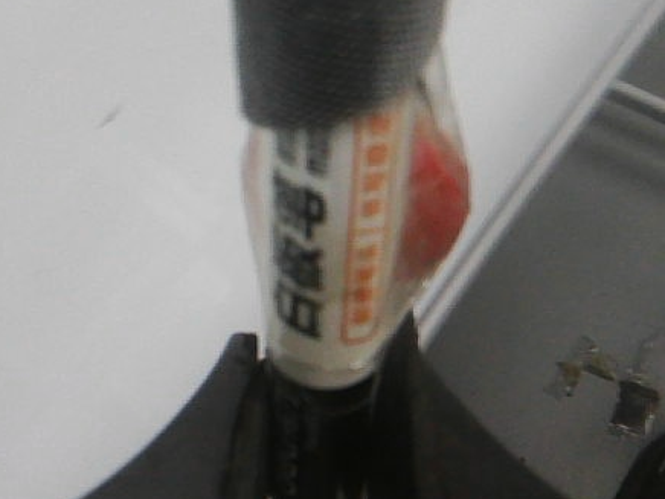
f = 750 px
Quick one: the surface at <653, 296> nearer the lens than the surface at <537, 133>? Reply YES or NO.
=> NO.
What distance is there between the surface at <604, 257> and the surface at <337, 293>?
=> 102.8 centimeters.
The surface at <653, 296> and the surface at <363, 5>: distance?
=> 104.6 centimeters.
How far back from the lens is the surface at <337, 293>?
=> 9.0 centimeters.
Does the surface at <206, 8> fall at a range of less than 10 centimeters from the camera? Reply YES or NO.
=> NO.
